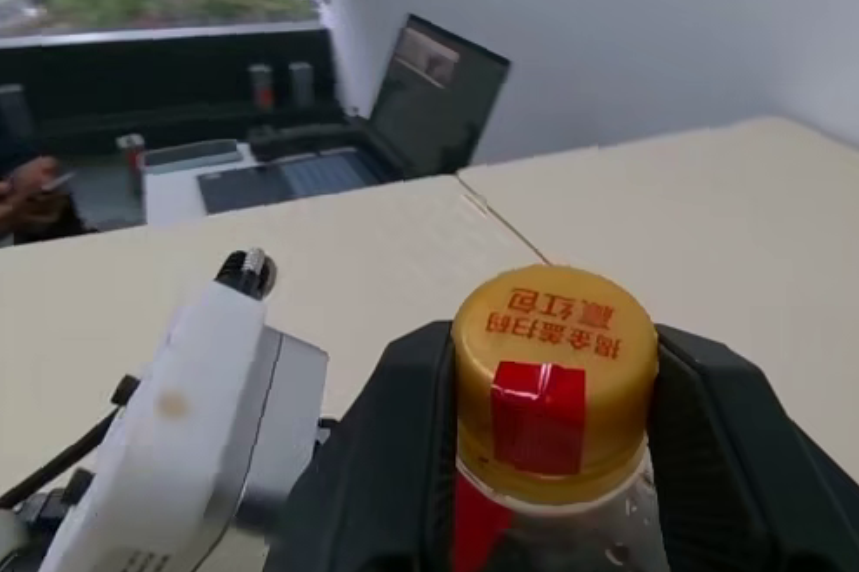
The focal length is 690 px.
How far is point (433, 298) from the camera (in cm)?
44.0
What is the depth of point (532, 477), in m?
0.087
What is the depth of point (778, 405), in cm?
7.4
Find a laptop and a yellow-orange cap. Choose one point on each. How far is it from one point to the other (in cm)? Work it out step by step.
Laptop: at (442, 82), depth ≈ 83.6 cm
Yellow-orange cap: at (553, 343), depth ≈ 8.8 cm
Gap in the image plane ≈ 25.1 cm
Depth gap = 83.6 - 8.8 = 74.8 cm
Straight-line distance = √(gap in the image plane² + depth gap²) = √(25.1² + 74.8²) = 78.9 cm
